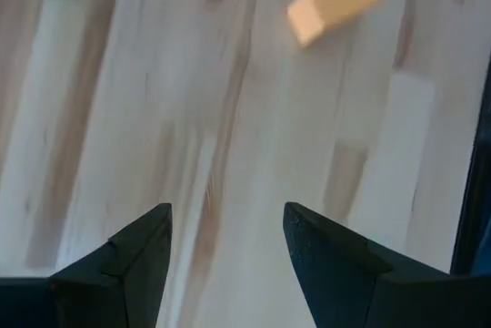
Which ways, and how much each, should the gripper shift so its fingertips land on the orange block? 6.7 cm right, 8.5 cm up, 13.3 cm forward
